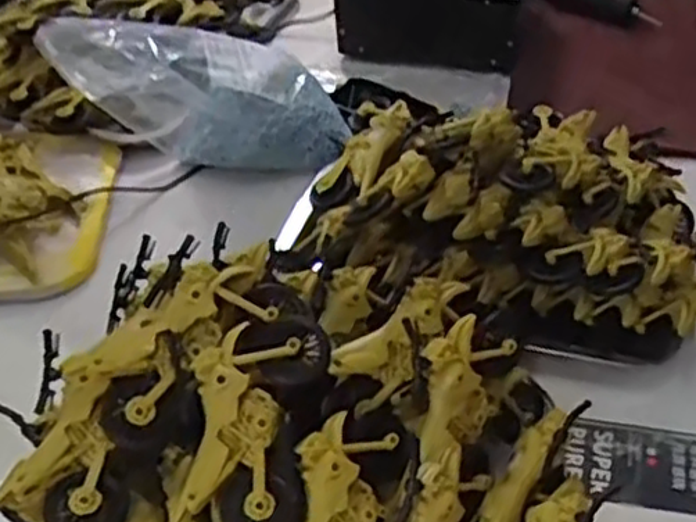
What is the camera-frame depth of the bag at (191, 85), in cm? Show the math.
Opposite edges: (61, 77), (341, 115)
Real size across the view ≈ 23.1 cm
Size in pixels = sqrt((341 - 61)^2 + (115 - 77)^2) = 283 px
Focal length ≈ 840 px
Depth = focal length * real size / size in pixels = 840 * 23.1 / 283 = 68.6 cm
